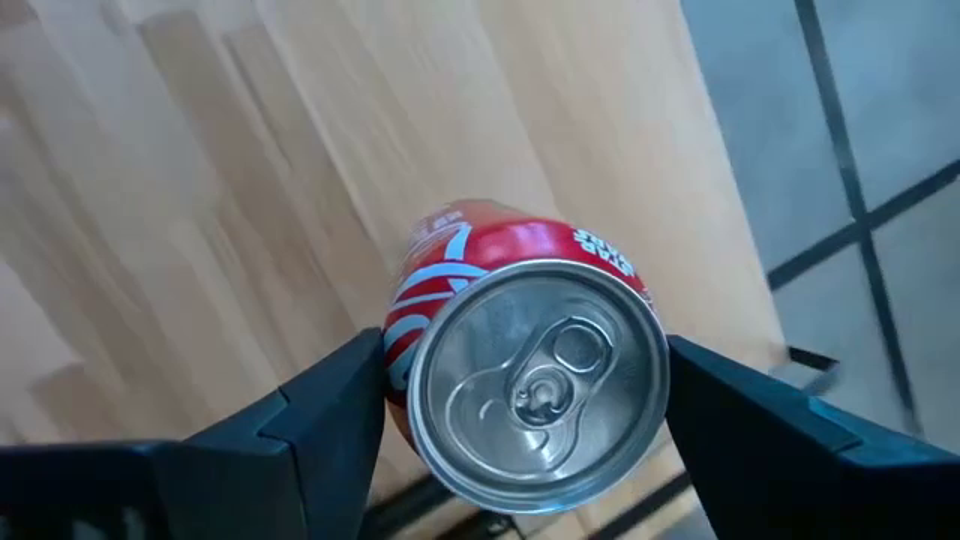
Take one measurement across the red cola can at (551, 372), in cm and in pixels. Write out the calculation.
Actual size ≈ 5.8 cm
Edges: (386, 323), (665, 407)
Apparent size = √((665 − 386)² + (407 − 323)²) = 291 px
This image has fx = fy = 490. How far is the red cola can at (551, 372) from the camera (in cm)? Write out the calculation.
Depth = focal length × actual size ÷ apparent size = 490 × 5.8 ÷ 291 = 9.8 cm
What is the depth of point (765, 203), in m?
1.53
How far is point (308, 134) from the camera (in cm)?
34.1
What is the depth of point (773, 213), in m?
1.54
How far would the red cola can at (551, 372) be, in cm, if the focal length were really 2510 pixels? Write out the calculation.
Depth = focal length × actual size ÷ apparent size = 2510 × 5.8 ÷ 291 = 50.0 cm
